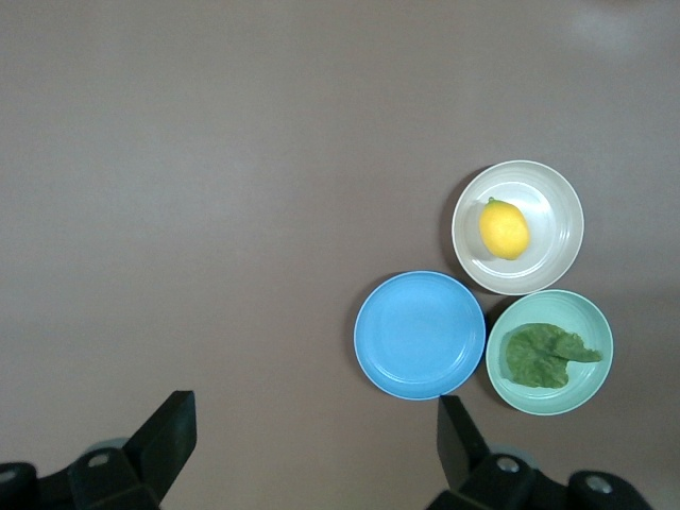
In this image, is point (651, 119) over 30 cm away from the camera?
Yep.
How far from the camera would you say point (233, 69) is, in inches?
About 23.1 in.
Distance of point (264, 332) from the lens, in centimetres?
About 63.0 cm.
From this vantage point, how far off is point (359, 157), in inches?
About 23.9 in.
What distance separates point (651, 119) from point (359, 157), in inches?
About 17.6 in.
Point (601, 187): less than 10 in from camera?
Nope.
